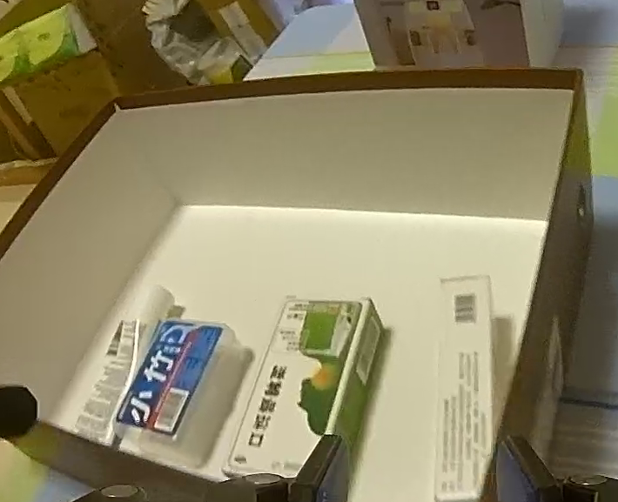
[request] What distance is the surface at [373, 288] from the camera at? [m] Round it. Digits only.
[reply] 0.41
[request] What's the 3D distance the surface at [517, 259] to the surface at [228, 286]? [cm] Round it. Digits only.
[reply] 20
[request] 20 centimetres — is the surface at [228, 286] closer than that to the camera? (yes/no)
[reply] no
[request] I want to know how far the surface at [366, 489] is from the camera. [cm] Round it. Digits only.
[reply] 32
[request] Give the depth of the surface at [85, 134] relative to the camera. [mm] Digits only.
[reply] 456
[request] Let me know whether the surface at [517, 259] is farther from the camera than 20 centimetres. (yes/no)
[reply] yes
